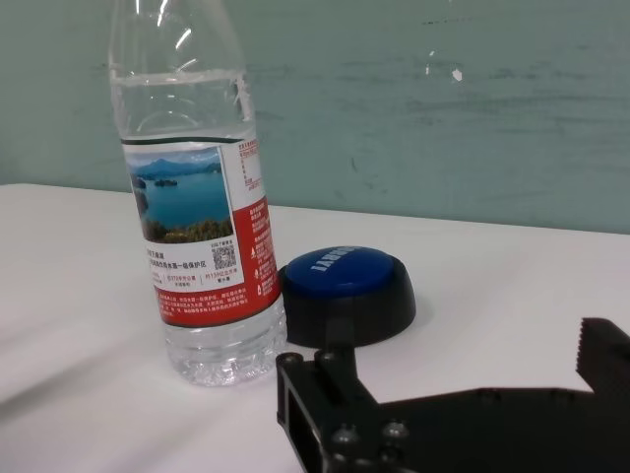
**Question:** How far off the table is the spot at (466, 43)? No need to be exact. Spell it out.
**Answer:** fifteen centimetres

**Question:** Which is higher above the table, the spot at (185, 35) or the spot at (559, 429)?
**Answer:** the spot at (185, 35)

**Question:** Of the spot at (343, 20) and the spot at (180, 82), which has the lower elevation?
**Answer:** the spot at (180, 82)

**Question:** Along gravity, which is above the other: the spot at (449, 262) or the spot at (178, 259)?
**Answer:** the spot at (178, 259)

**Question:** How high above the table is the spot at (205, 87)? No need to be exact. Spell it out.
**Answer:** fifteen centimetres

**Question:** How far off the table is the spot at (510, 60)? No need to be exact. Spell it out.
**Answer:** thirteen centimetres

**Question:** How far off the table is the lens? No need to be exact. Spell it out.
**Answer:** sixteen centimetres

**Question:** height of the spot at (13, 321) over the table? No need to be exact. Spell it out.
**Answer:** zero centimetres

